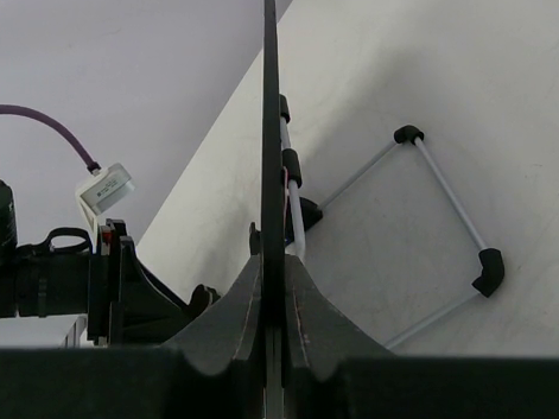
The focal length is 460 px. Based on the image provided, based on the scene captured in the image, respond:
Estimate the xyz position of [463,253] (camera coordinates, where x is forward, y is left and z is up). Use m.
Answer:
(0.260, -0.104, -0.025)

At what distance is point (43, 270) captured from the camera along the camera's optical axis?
36.7cm

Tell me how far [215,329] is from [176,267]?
52.1cm

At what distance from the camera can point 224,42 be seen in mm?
771

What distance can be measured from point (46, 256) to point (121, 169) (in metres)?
0.094

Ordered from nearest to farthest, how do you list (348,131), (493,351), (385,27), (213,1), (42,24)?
(493,351)
(348,131)
(385,27)
(42,24)
(213,1)

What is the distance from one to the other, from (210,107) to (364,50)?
385 millimetres

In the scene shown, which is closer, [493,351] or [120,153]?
[493,351]

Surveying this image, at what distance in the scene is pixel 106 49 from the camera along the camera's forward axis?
27.96 inches

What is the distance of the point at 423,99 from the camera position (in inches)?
14.03

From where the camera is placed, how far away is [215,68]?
0.779 m

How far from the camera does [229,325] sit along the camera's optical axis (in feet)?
0.289

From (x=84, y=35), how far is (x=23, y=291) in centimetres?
47.6

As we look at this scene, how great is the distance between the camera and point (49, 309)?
367 mm

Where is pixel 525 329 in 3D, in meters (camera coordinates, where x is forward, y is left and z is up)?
(0.213, -0.114, -0.056)

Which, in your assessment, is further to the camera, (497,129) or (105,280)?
(105,280)

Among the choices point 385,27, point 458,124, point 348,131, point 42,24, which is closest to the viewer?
point 458,124

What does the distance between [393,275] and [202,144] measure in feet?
1.705

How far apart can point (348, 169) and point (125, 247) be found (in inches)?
7.64

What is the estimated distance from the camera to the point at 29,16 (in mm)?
660

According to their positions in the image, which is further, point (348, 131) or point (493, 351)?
point (348, 131)

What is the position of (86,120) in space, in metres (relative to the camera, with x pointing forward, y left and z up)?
(0.732, 0.307, 0.141)

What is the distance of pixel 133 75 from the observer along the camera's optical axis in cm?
73.6
